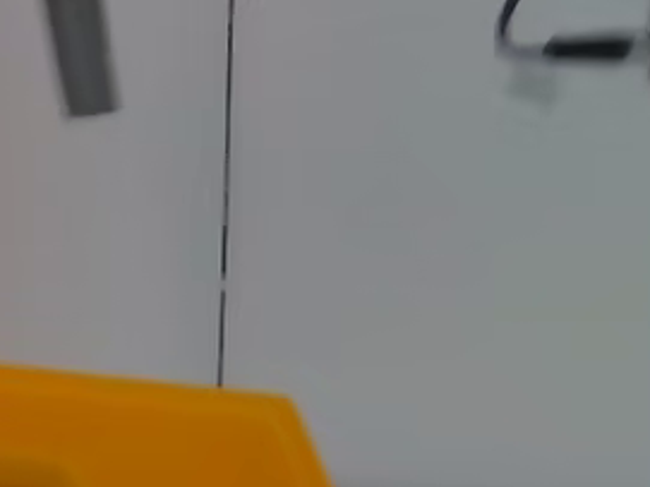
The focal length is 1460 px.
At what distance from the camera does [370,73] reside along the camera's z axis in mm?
885

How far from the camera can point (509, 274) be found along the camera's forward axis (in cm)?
86.1

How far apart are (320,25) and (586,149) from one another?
0.179 metres

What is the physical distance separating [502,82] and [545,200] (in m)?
0.073

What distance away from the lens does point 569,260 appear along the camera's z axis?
84.8cm

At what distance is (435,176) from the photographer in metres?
0.874

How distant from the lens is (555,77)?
84.6cm

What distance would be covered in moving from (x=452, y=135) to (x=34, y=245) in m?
0.254

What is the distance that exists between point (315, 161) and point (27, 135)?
205mm

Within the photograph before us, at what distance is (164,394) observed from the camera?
57.5 centimetres

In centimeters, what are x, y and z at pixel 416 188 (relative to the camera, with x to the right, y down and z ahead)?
(5.4, -3.3, 87.9)

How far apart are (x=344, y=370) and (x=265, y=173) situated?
13.1 centimetres

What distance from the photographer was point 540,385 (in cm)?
85.8

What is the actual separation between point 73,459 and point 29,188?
0.204 meters

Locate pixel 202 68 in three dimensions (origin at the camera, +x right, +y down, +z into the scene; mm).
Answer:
(-73, -106, 907)

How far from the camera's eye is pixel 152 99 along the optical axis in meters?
0.861

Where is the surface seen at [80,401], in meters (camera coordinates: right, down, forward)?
(-0.096, 0.063, 0.590)

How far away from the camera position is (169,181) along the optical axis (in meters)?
0.881
